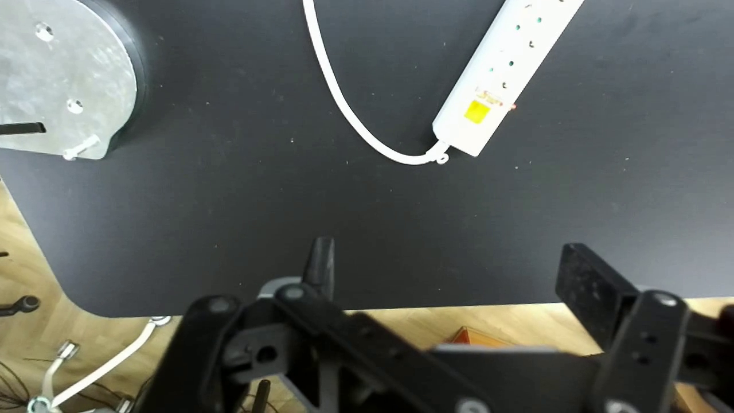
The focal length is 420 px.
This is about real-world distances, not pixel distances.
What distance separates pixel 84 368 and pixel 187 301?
160.5 cm

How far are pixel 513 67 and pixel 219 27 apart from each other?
0.934ft

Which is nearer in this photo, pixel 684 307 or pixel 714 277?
pixel 684 307

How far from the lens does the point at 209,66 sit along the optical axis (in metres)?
0.428

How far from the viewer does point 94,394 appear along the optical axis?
1.863m

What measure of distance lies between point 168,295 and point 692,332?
0.606m

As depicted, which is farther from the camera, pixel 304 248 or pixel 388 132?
pixel 304 248

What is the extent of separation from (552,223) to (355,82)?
0.295m

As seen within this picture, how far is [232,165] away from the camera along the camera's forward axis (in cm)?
48.5

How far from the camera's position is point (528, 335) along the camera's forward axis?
69.39 inches

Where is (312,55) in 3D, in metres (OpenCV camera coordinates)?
(-0.056, -0.153, 0.421)

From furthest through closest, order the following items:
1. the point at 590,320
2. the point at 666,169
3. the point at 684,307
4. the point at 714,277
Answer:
the point at 714,277, the point at 666,169, the point at 590,320, the point at 684,307

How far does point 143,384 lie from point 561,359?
214.7cm

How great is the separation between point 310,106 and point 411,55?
0.383 feet

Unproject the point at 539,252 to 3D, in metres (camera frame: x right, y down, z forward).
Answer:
(0.219, 0.057, 0.541)

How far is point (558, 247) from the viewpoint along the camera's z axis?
536 millimetres

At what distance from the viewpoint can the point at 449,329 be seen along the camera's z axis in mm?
1740

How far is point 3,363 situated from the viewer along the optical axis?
5.768ft

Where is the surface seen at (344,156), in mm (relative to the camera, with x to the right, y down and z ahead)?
(-28, -59, 477)

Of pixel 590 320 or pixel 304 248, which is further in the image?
pixel 304 248

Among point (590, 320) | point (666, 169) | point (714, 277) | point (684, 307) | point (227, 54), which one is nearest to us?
point (684, 307)

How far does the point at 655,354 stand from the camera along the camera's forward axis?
8.6 centimetres

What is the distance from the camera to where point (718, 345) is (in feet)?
0.361
